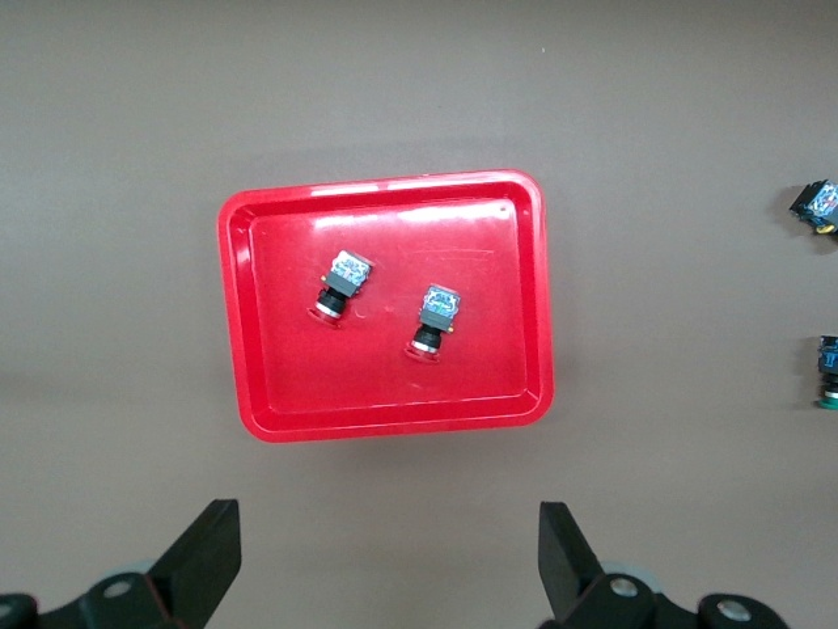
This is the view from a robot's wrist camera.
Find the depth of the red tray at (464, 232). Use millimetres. 537 millimetres.
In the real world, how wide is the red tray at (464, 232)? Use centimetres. 32.8 centimetres.
